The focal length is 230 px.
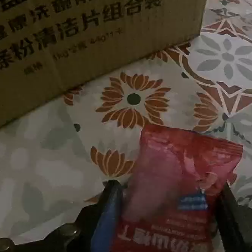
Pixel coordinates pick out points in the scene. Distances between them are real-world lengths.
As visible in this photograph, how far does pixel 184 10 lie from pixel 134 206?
5.62 inches

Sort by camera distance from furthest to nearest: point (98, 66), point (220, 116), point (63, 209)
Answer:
1. point (98, 66)
2. point (220, 116)
3. point (63, 209)

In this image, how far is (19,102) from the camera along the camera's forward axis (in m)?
0.155

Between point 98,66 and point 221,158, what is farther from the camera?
point 98,66

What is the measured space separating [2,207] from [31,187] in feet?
0.086

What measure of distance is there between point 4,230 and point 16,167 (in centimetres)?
4.4

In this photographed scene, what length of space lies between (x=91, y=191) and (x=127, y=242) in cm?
3.9

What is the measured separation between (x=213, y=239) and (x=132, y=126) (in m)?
0.085

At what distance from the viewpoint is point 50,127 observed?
0.160m

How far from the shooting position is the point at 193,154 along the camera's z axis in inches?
4.40

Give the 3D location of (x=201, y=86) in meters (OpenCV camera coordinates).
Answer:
(0.055, -0.029, 0.164)

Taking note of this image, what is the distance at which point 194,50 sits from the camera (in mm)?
188

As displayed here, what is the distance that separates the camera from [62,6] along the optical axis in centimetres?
11.8

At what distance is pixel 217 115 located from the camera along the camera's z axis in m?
0.149

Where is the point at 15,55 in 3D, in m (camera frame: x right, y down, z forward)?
(-0.069, -0.042, 0.126)

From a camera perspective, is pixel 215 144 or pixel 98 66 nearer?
pixel 215 144

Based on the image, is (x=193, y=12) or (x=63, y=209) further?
(x=193, y=12)

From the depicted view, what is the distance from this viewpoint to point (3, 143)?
0.158 m

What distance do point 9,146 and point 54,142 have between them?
38mm

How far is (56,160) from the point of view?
145 mm

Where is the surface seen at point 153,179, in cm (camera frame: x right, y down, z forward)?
(1.3, 2.6, 11.2)

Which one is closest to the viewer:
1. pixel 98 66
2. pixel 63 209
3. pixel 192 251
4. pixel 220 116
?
pixel 192 251

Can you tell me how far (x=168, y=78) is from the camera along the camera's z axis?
172 millimetres
